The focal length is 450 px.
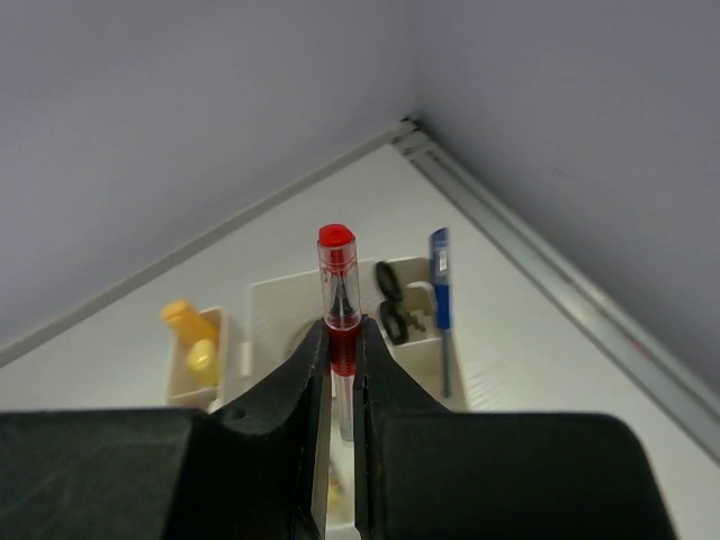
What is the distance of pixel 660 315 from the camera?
0.41 m

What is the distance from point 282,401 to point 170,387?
280mm

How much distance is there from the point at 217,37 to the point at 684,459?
564 millimetres

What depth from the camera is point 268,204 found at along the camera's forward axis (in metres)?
0.60

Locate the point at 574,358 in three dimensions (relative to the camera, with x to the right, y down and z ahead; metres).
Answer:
(0.196, 0.079, 0.409)

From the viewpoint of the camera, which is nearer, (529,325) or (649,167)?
(649,167)

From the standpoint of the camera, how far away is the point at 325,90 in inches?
21.58

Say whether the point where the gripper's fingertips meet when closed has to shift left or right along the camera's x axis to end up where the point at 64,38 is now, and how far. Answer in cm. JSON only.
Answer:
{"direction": "left", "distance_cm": 25.1}

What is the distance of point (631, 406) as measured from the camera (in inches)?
14.86

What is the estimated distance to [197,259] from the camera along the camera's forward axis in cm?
57.1

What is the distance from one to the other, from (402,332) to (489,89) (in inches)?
11.62

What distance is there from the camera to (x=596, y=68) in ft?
1.07

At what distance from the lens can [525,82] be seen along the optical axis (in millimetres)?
402

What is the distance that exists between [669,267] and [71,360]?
63.1 centimetres

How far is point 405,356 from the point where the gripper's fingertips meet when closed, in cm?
15.7

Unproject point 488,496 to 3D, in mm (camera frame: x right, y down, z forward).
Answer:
(9, 15, 30)

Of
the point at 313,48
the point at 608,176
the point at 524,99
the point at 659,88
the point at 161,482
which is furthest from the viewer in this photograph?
the point at 313,48

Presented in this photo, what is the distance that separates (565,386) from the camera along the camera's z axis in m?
0.40

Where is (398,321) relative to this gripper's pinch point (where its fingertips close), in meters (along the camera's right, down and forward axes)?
(0.030, 0.014, 0.156)

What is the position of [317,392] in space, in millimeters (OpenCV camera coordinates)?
(-9, 24, 89)

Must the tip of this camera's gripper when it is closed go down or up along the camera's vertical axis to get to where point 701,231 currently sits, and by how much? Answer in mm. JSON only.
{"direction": "up", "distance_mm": 50}

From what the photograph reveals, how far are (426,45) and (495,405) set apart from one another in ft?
1.34

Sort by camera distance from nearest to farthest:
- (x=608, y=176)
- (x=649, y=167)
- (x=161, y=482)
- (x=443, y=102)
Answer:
(x=161, y=482) → (x=649, y=167) → (x=608, y=176) → (x=443, y=102)

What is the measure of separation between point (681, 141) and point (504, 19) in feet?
0.60

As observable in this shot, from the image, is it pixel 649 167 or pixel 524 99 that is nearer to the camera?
pixel 649 167

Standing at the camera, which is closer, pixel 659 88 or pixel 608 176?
pixel 659 88

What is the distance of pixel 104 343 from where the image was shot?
0.53 metres
